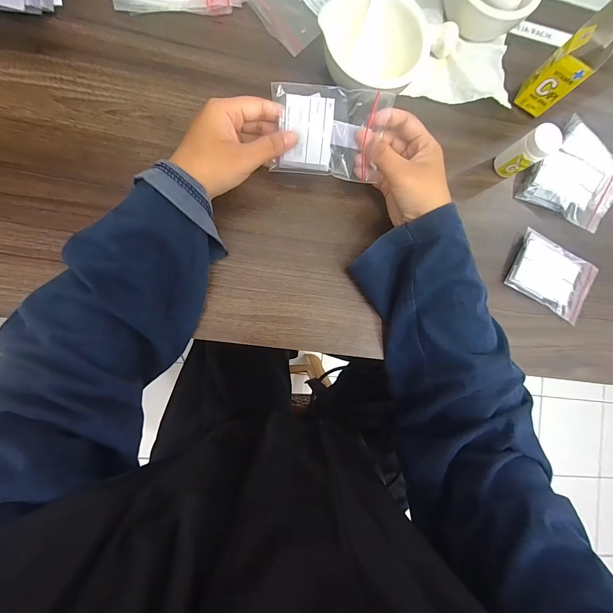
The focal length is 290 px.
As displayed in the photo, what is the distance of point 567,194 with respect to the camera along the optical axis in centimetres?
31.7

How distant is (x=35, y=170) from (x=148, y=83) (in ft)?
0.420

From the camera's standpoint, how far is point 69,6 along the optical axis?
263 millimetres

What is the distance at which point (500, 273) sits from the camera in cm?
32.2

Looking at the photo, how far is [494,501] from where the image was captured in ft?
0.722

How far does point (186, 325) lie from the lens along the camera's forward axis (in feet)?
0.847

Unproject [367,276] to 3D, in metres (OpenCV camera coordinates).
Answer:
(0.057, -0.029, 0.276)

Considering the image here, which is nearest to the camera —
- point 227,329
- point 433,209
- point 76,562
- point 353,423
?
point 76,562

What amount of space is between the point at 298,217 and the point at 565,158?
0.300 metres

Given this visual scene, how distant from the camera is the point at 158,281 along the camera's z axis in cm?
22.0

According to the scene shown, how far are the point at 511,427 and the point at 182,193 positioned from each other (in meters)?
0.313

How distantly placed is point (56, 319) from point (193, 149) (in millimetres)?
152

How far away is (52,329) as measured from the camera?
0.195 metres

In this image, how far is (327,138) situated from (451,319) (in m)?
0.186

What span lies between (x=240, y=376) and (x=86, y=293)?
0.910 ft

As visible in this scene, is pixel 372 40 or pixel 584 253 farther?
pixel 584 253

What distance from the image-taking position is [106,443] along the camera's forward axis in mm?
215

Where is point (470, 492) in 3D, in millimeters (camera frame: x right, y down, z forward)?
(130, 147, 236)

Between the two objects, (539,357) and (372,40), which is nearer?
(372,40)

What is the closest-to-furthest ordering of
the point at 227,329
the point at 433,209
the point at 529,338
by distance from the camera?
the point at 433,209
the point at 227,329
the point at 529,338

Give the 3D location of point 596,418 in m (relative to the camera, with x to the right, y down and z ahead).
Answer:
(1.215, 0.467, 1.246)

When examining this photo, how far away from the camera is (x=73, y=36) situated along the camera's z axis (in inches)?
10.32

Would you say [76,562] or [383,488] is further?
[383,488]
